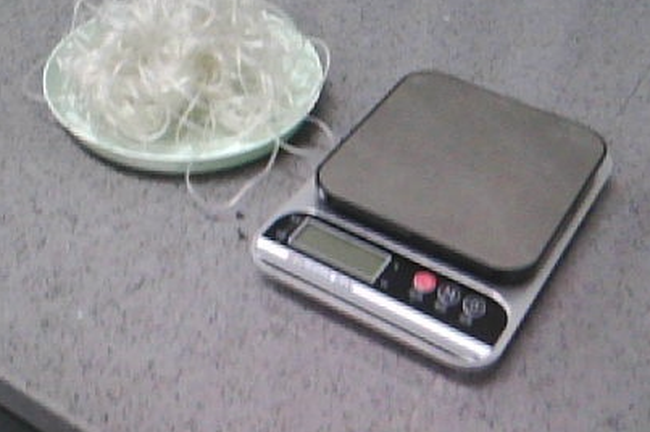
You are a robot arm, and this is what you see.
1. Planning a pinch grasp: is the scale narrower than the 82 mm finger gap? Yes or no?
No
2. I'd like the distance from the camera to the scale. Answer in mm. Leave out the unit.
427
